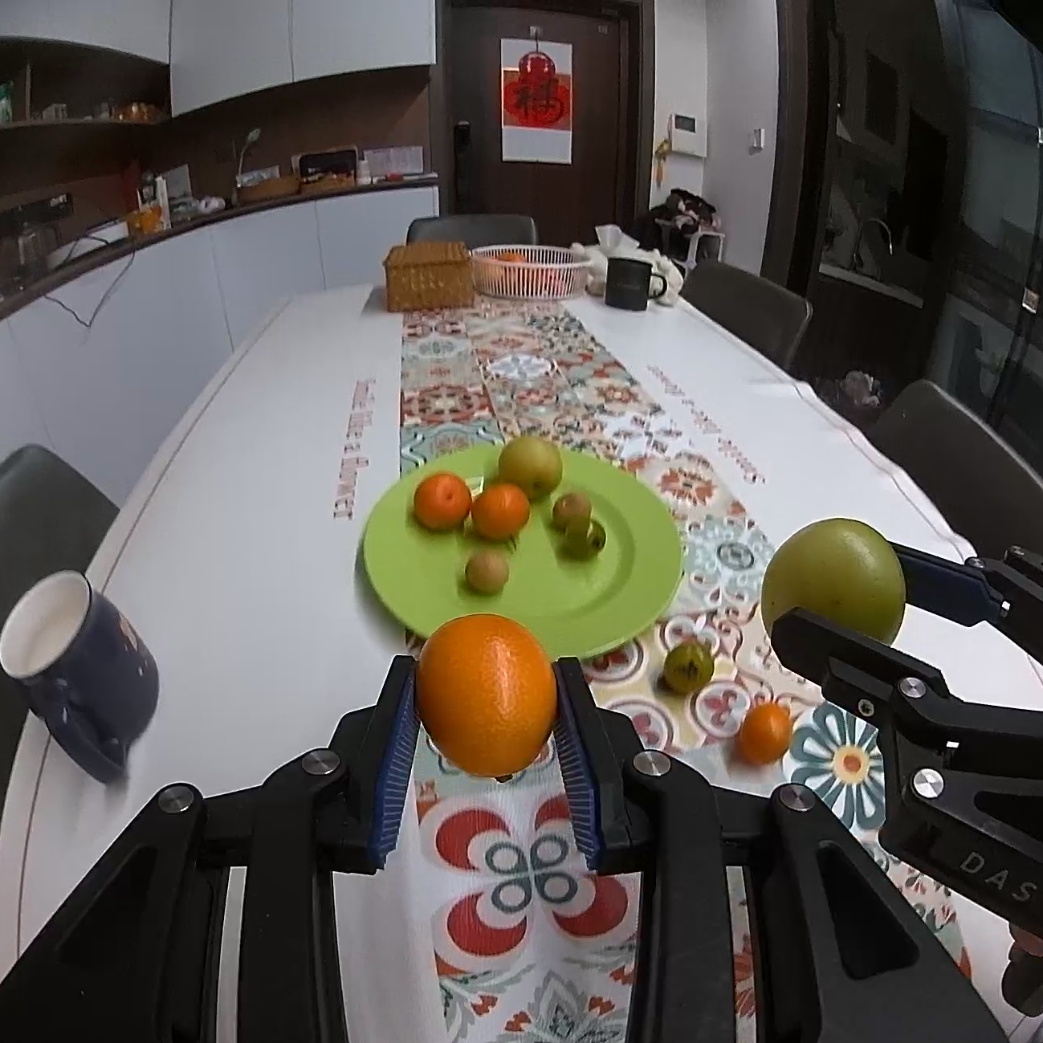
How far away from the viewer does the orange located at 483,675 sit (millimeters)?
~102 millimeters.
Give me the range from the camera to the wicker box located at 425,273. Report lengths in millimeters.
~769 millimeters.
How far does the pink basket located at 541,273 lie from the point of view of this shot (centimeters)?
~82.5 centimeters.
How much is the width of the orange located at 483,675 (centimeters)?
~3.1 centimeters.
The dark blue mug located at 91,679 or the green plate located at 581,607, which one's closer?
The dark blue mug.
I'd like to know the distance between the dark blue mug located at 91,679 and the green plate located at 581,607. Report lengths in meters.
~0.296 meters.
